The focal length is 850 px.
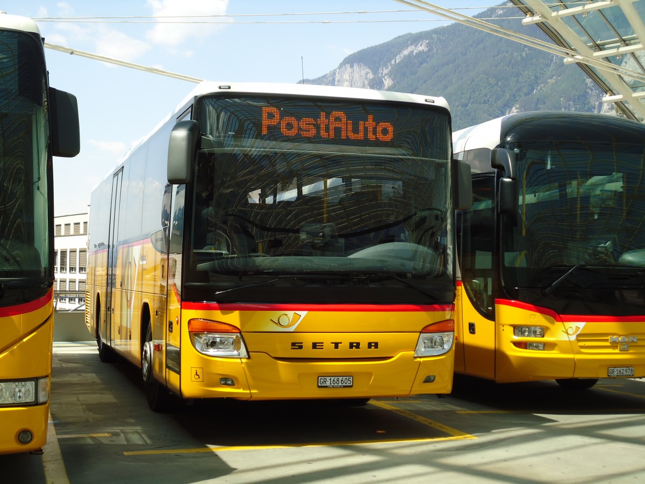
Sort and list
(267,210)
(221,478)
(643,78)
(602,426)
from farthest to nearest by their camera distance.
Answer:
(643,78) → (602,426) → (267,210) → (221,478)

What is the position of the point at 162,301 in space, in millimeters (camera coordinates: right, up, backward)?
(-1572, -582, -8352)

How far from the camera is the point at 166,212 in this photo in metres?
8.40

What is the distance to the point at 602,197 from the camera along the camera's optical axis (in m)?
9.60

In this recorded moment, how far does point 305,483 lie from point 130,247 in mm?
5669

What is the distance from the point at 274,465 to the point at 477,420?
3073 mm

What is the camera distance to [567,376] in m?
9.15

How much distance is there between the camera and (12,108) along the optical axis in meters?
5.57

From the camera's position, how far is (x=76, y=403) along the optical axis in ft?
32.6

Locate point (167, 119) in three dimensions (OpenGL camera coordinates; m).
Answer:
(-1.67, 1.32, -9.18)

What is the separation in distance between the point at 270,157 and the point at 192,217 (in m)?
0.85

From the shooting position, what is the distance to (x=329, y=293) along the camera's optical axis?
737 centimetres

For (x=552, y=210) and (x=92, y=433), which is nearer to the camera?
(x=92, y=433)

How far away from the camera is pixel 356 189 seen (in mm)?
7523

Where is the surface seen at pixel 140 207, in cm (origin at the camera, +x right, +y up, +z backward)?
(-223, 42, -1043)

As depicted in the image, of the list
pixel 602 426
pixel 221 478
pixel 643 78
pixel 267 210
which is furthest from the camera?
pixel 643 78

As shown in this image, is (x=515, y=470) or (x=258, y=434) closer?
(x=515, y=470)

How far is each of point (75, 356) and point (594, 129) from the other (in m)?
10.8

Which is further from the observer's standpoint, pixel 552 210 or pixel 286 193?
pixel 552 210

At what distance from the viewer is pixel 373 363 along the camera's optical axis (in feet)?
24.5

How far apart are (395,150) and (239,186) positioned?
4.87 ft

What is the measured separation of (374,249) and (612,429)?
314 centimetres

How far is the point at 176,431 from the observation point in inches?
318
